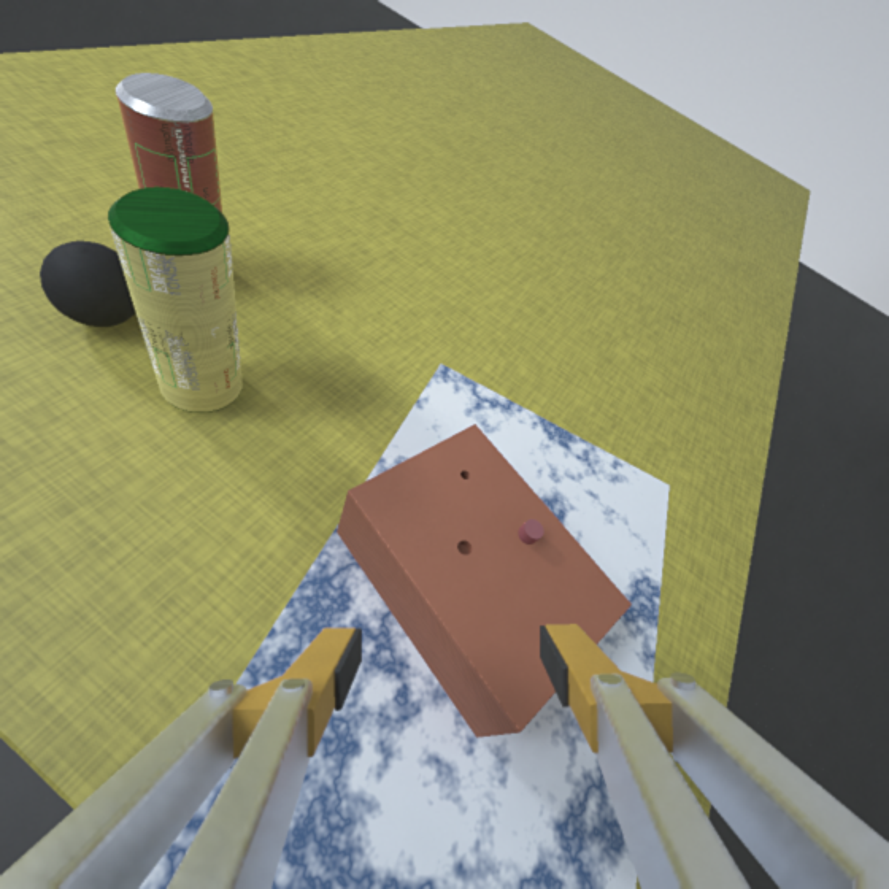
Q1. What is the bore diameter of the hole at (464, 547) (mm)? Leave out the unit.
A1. 9

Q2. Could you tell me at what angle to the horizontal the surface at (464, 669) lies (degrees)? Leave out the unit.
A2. 89

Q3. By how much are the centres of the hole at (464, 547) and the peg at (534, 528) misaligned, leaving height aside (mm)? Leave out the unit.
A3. 42

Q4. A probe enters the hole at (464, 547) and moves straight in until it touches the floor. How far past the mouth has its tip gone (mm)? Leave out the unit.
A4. 6

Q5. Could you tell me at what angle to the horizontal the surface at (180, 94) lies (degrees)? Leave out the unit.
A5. 0

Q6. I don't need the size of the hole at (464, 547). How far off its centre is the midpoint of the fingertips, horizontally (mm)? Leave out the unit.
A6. 80

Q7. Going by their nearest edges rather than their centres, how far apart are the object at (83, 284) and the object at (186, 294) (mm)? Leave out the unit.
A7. 40

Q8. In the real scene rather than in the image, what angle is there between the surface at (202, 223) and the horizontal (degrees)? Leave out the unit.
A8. 0

